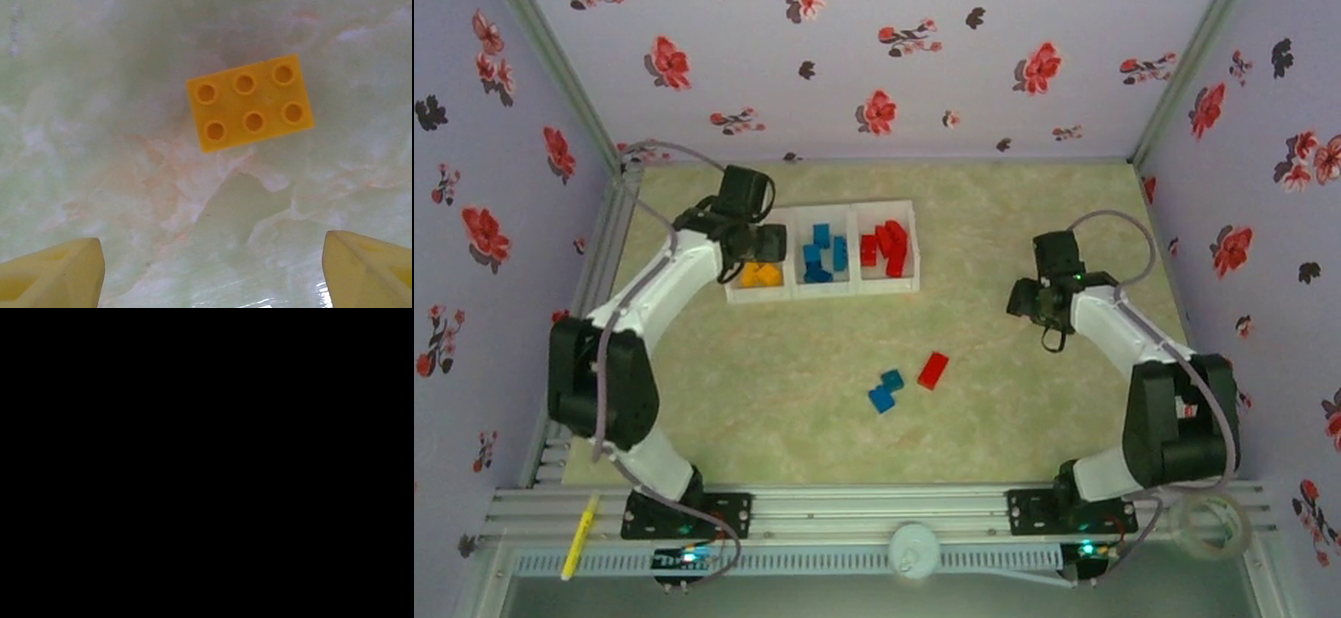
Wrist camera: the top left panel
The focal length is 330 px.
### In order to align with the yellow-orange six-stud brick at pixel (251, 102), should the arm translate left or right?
Right.

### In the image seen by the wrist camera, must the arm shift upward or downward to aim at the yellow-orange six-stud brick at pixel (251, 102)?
Up.

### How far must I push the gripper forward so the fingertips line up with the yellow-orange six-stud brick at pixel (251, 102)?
5.8 cm.

